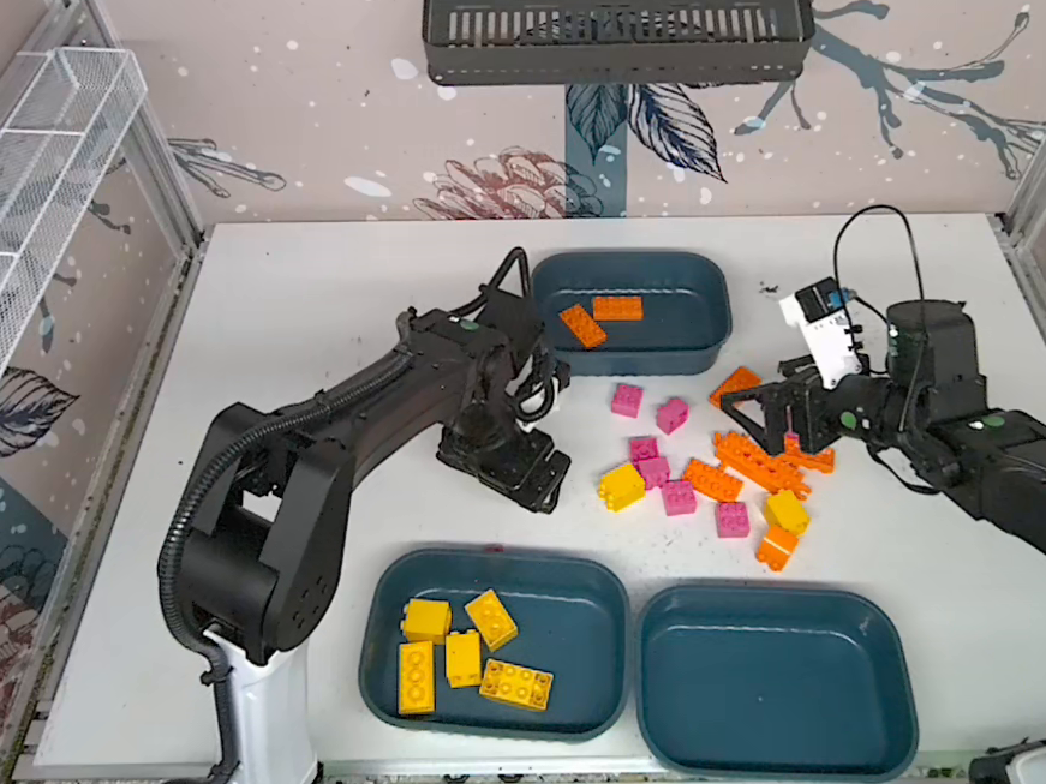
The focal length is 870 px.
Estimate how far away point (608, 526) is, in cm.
95.5
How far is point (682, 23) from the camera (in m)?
1.095
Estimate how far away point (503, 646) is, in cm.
85.7
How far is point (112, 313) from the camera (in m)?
1.173
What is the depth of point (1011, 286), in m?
1.190
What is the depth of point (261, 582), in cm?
50.5
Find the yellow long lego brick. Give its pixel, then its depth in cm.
(416, 660), 84.9 cm
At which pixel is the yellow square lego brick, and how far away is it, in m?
(625, 489), 0.958 m
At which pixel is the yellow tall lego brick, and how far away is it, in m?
(464, 648), 0.839 m
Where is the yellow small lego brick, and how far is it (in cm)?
(788, 512), 94.2 cm
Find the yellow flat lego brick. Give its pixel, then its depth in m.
(486, 612), 0.874 m
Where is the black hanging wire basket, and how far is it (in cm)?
(621, 22), 109.0 cm
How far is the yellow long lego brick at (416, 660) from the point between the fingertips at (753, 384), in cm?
42.7
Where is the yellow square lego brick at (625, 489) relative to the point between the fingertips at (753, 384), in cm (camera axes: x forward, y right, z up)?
8.8, -12.1, -12.3
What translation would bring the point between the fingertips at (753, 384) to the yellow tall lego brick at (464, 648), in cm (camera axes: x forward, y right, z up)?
-3.0, -28.5, -25.1
